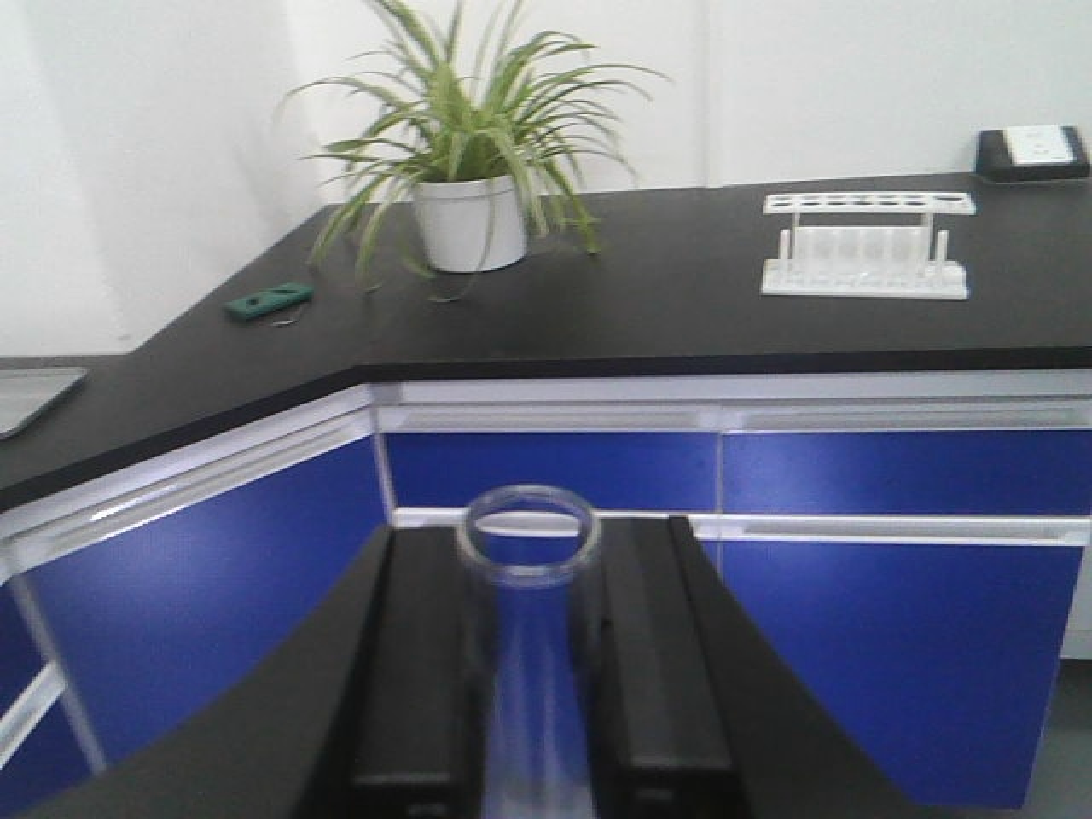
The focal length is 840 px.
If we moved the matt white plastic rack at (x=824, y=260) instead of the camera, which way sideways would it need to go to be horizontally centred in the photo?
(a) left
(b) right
(a) left
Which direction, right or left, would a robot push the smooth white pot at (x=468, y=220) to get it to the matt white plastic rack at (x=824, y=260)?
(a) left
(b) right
(b) right
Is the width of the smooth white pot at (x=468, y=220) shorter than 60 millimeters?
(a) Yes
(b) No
(b) No
